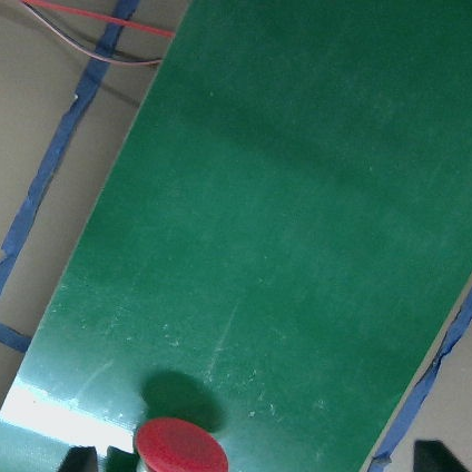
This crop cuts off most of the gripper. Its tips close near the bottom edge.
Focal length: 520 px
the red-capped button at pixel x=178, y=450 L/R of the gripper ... left
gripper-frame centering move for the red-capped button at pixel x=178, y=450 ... 2.6 centimetres to the left / 2.1 centimetres down
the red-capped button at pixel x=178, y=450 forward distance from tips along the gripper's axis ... 4.6 centimetres
